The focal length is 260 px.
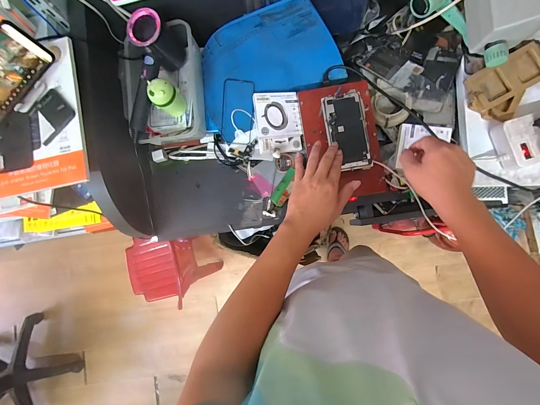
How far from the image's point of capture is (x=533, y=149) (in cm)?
51.1

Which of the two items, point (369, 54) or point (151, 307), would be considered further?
point (151, 307)

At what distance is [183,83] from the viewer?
0.607 meters

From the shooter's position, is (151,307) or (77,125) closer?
(77,125)

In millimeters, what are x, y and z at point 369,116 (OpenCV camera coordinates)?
(221, -191, 570)

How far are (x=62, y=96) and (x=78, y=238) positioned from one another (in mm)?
1225

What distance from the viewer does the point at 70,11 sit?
0.510 m

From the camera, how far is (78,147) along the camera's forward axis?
0.449 metres

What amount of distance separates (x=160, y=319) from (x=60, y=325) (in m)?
0.549

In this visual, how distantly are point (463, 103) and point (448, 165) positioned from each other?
308 millimetres

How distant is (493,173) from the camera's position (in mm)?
548

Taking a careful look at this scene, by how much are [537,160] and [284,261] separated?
0.541 meters

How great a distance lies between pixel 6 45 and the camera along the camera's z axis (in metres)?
0.395

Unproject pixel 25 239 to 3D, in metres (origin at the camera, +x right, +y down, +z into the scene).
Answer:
(-1.279, 0.193, 1.349)

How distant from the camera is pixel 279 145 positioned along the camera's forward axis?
61.5cm

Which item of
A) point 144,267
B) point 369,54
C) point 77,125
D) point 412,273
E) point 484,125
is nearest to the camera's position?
point 77,125

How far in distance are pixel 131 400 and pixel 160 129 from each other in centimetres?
164.0

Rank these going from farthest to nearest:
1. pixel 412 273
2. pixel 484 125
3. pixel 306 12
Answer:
1. pixel 412 273
2. pixel 484 125
3. pixel 306 12

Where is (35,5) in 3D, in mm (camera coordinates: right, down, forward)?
(-411, -346, 451)

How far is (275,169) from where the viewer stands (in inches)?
25.96

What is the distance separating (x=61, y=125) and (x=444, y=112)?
2.571ft

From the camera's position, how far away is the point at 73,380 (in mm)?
1439
